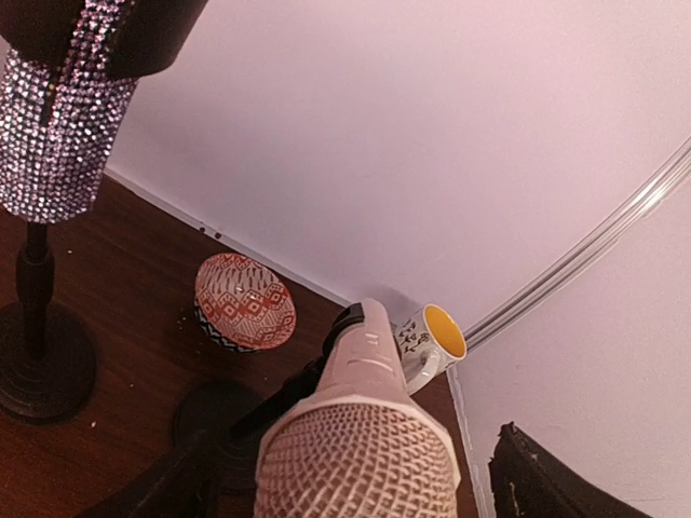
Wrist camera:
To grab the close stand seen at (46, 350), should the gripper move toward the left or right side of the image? Left.
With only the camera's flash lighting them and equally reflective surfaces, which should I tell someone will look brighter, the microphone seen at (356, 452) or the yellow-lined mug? The microphone.
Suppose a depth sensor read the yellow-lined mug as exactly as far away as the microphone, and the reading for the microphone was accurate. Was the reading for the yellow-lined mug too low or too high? Too low.
